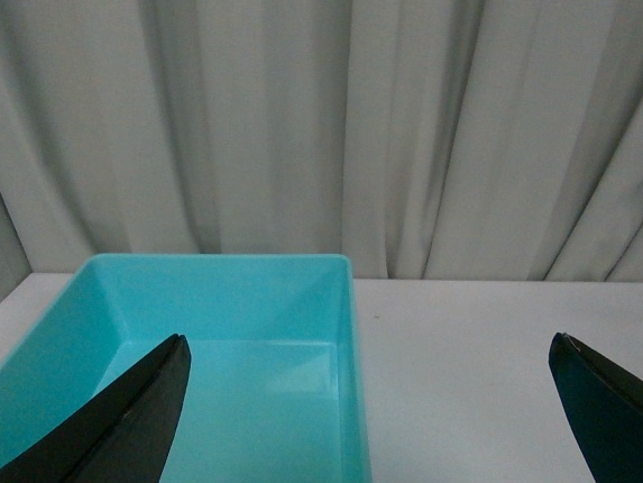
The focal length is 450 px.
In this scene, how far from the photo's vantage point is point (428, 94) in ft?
1.42

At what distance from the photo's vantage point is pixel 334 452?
1.155 ft

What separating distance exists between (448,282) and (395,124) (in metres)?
0.21

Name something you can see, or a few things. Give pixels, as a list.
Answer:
- teal bin [233,282]

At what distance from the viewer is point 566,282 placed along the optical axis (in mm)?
557

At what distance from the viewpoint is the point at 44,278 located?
1.812 ft

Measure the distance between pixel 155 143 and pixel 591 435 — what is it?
1.477 feet

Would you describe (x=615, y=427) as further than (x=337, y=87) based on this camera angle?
No

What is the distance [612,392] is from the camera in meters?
0.08

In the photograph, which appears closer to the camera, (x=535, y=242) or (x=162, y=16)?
(x=162, y=16)

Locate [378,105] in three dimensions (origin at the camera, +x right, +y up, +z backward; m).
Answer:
(0.055, 0.130, -0.427)

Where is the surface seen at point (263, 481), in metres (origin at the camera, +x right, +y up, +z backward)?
(-0.043, -0.178, -0.330)

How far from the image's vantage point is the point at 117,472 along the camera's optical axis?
0.234ft

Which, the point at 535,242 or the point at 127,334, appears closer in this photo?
the point at 127,334

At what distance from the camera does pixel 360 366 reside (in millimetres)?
286

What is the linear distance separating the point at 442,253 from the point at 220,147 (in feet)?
0.92

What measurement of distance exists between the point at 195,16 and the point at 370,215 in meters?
0.26

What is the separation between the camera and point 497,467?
34.4cm
